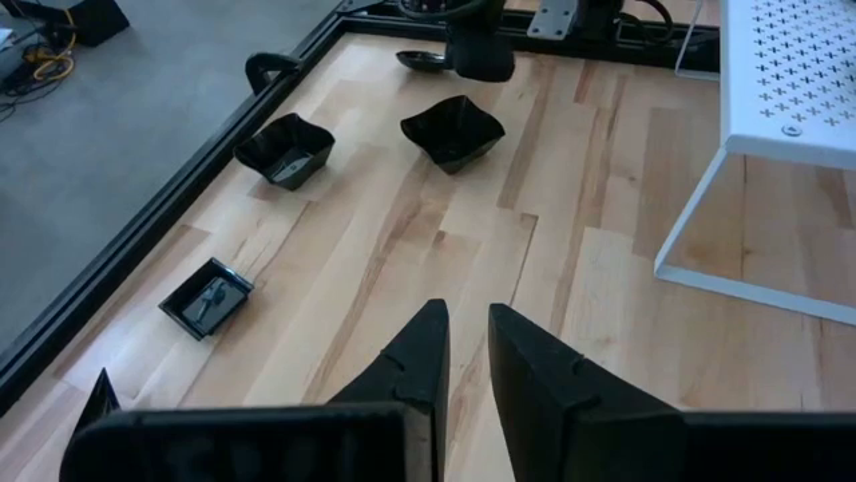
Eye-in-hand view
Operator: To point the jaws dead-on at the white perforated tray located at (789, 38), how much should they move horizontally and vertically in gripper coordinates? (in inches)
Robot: right: 9.3 inches and up: 3.5 inches
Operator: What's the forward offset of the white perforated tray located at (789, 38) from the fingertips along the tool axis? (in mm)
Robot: roughly 231 millimeters
